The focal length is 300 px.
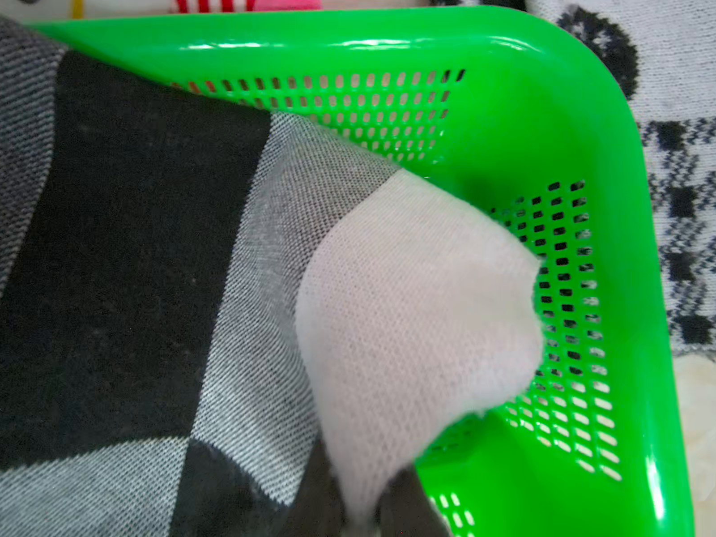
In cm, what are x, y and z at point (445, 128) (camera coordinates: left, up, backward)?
(-4.9, 7.3, -16.9)

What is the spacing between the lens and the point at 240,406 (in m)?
0.12

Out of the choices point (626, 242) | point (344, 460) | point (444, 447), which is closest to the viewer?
point (344, 460)

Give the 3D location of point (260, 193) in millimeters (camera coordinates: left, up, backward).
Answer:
(42, 30, -129)

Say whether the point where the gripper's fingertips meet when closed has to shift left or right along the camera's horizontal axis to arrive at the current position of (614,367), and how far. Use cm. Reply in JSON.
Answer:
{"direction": "right", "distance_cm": 11.3}

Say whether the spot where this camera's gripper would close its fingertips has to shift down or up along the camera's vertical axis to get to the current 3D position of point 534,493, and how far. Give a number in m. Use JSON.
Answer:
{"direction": "down", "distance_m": 0.066}

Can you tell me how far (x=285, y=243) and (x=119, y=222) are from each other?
0.07m

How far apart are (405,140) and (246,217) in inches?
4.00

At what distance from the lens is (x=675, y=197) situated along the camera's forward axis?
0.21 meters

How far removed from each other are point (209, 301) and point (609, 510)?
198mm

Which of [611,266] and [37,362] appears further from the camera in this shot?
[611,266]

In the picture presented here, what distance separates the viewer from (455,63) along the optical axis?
0.13 meters

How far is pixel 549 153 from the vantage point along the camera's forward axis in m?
0.15

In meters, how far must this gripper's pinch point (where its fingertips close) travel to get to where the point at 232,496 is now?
0.06

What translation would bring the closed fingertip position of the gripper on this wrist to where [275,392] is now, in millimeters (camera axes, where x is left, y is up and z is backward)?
(30, 7, -17)

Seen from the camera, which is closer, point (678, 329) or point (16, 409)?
point (16, 409)

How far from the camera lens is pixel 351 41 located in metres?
0.12

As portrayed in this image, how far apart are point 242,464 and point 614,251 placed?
170 millimetres

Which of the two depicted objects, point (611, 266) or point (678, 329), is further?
point (678, 329)

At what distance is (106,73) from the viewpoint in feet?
0.38

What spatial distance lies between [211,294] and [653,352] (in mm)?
183

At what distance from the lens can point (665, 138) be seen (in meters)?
0.21

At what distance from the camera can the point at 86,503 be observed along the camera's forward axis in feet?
0.37

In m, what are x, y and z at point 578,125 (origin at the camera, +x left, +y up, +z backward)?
(-0.096, 0.058, -0.133)

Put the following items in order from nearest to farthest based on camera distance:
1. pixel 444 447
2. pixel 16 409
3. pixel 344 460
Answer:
pixel 344 460
pixel 16 409
pixel 444 447

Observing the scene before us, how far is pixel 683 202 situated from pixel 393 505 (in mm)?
271

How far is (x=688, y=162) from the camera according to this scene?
20.7cm
